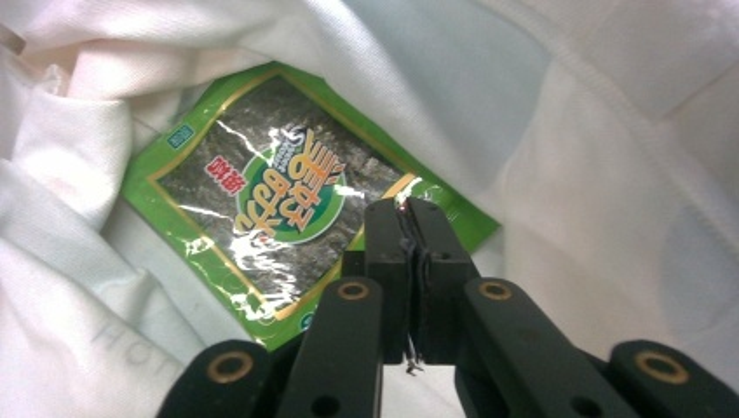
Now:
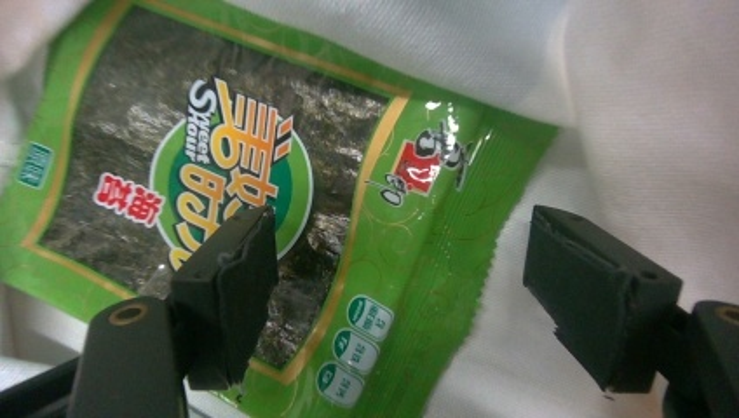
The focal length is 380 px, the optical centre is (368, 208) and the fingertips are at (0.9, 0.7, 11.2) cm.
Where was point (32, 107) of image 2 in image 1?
[190, 105]
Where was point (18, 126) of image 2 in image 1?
[175, 112]
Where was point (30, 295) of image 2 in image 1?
[134, 207]
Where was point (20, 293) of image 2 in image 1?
[125, 204]
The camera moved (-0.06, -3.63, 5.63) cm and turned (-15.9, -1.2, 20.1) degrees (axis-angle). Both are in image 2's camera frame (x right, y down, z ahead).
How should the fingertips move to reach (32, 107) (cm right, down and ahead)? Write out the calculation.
Match in image 1: (190, 105)
Lens distortion: small
With the camera's turn undone = (190, 105) rotated by (15.9, 1.2, -20.1) degrees = (137, 60)
Shift in x = 137 − 32 = 105 px
Pixels from centre = 137 − 368 = -231 px
Depth = (focal length × move right − pixels from centre × move ahead) ÷ shift = (380 × (-0.06) − (-231) × 5.63) ÷ 105 = (-22.8 − (-1300.53)) ÷ 105 = 1277.73 ÷ 105 = 12.2 cm
Right of the camera = (x − centre x) × depth ÷ focal length = (32 − 368) × 12.2 ÷ 380 = -10.8 cm
Down from the camera = (y − centre y) × depth ÷ focal length = (107 − 208) × 12.2 ÷ 380 = -3.2 cm
From the fingertips = (right, down, depth) − fingertips = (-10.8, -3.2, 12.2) − (0.9, 0.7, 11.2) = (-11.7, -3.9, 1.0) cm
Would the fingertips close on that exact spot? no
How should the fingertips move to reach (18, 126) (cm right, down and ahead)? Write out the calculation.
Match in image 1: (175, 112)
Lens distortion: small
With the camera's turn undone = (175, 112) rotated by (15.9, 1.2, -20.1) degrees = (126, 74)
Shift in x = 126 − 18 = 108 px
Pixels from centre = 126 − 368 = -242 px
Depth = (focal length × move right − pixels from centre × move ahead) ÷ shift = (380 × (-0.06) − (-242) × 5.63) ÷ 108 = (-22.8 − (-1362.46)) ÷ 108 = 1339.66 ÷ 108 = 12.4 cm
Right of the camera = (x − centre x) × depth ÷ focal length = (18 − 368) × 12.4 ÷ 380 = -11.4 cm
Down from the camera = (y − centre y) × depth ÷ focal length = (126 − 208) × 12.4 ÷ 380 = -2.7 cm
From the fingertips = (right, down, depth) − fingertips = (-11.4, -2.7, 12.4) − (0.9, 0.7, 11.2) = (-12.3, -3.4, 1.2) cm
Would the fingertips close on that exact spot? no
